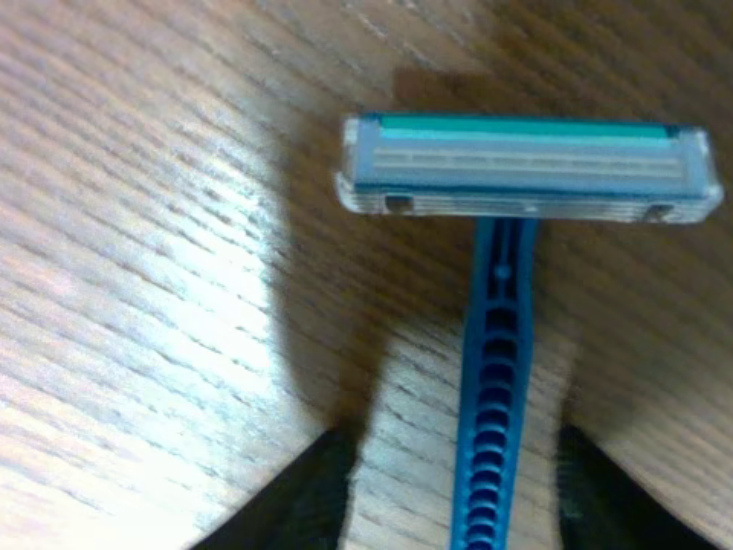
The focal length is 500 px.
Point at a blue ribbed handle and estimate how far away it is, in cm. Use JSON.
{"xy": [500, 313], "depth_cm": 7.8}
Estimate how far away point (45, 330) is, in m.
0.08
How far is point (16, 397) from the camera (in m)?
0.09
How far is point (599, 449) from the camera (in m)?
0.08
